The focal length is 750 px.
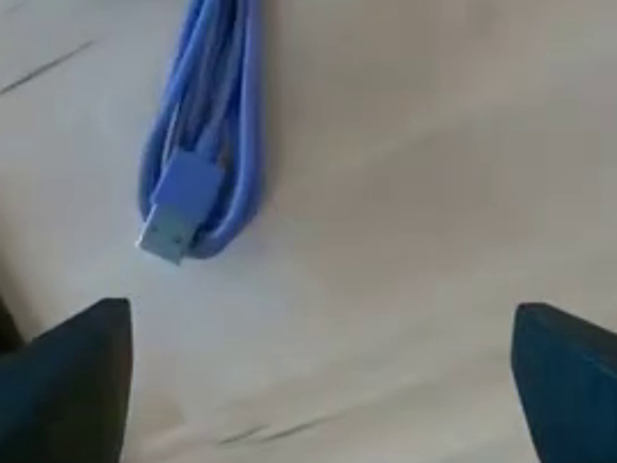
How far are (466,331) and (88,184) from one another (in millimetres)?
112

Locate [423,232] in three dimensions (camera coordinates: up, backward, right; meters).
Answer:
(0.000, -0.199, 0.030)

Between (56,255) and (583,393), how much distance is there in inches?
6.41

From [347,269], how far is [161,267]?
53mm

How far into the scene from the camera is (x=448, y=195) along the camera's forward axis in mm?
196

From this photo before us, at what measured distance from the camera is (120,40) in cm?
19.7

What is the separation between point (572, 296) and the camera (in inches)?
7.82

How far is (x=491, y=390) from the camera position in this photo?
0.677ft

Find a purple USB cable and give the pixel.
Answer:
(209,97)

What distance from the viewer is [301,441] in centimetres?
21.6

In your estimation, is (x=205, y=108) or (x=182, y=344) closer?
(x=205, y=108)

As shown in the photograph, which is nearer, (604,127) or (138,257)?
(604,127)

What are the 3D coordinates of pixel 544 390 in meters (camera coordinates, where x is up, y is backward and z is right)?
(-0.021, -0.099, 0.030)

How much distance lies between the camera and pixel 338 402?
0.212 meters

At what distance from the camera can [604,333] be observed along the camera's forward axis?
9.6cm

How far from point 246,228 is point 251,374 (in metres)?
0.043

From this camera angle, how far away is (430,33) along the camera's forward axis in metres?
0.188
